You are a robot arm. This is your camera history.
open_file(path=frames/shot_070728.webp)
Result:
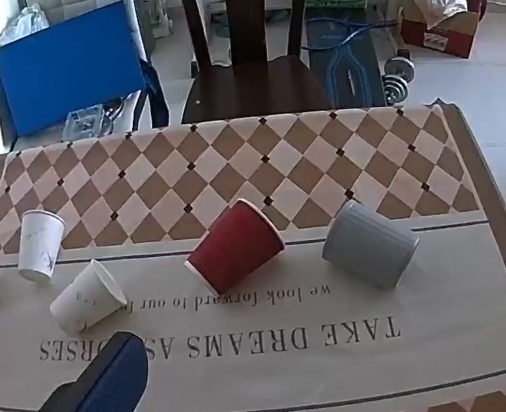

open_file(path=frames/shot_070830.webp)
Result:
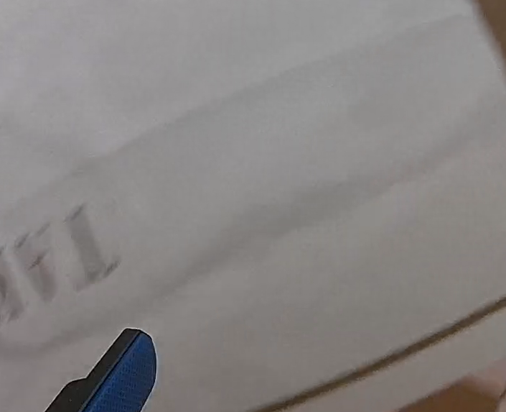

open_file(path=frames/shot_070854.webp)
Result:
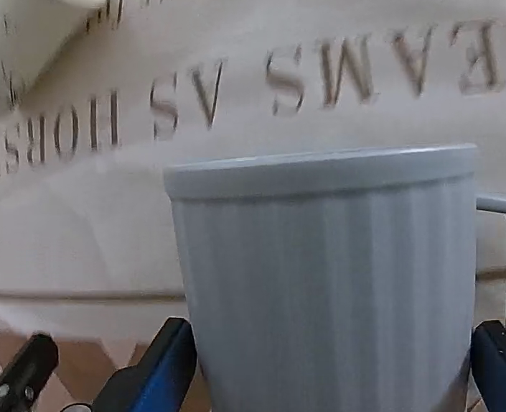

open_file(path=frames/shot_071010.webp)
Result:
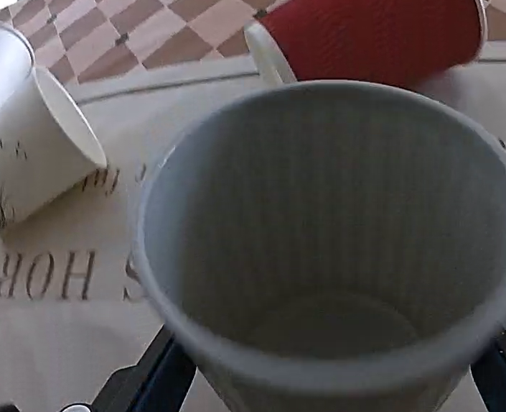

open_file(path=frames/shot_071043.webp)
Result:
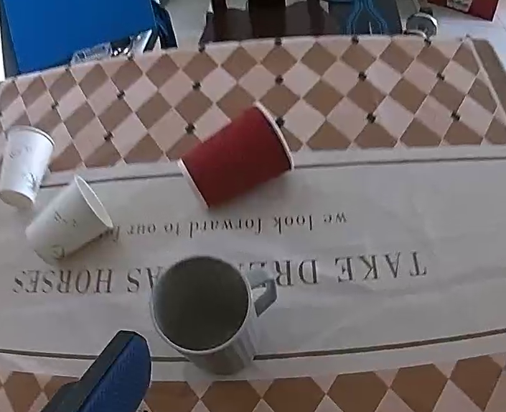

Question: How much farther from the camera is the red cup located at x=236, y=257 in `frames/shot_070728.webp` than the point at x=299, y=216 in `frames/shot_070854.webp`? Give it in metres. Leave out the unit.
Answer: 0.468

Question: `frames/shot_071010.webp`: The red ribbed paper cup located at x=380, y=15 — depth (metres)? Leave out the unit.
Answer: 0.191

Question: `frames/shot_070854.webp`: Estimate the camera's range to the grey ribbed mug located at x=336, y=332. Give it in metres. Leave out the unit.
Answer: 0.079

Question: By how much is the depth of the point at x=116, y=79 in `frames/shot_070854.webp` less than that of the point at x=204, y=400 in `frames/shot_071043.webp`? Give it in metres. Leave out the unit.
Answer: 0.184

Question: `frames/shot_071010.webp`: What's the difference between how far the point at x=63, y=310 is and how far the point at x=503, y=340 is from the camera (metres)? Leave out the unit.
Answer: 0.130

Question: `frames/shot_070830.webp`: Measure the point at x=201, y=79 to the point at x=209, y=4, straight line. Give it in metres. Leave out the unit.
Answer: 0.031

